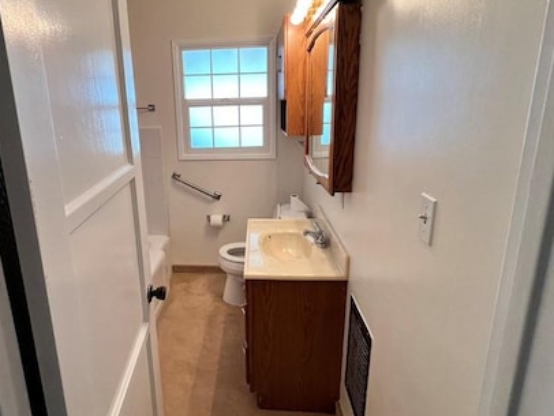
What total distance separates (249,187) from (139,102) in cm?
121

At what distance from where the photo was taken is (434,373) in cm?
94

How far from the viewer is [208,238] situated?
3243 mm

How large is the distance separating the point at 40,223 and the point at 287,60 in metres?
2.04

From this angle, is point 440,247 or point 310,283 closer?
point 440,247

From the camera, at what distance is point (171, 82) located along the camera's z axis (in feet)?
9.26

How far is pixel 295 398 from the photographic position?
1911mm

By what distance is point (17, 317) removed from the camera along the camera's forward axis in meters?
0.52

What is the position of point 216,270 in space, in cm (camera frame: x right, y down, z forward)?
(-60, 59, 332)

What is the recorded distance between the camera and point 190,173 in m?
3.05

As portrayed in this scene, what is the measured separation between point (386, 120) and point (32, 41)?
102 centimetres

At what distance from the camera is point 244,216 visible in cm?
320

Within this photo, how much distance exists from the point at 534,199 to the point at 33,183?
0.65 meters

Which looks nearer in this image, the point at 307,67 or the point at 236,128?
the point at 307,67

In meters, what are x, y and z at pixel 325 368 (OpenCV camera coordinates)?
(0.22, 0.79, 1.84)

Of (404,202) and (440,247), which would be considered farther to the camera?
(404,202)

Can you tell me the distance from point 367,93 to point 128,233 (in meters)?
0.99

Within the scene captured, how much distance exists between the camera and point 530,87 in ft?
1.98

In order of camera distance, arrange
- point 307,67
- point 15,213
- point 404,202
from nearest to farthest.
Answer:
point 15,213
point 404,202
point 307,67

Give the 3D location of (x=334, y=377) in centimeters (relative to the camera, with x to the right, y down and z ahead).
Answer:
(27, 83, 185)

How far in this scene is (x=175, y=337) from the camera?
7.92 feet

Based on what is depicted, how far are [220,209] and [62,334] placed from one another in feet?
8.61

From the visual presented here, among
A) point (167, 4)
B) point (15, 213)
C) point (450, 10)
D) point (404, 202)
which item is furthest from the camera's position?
point (167, 4)
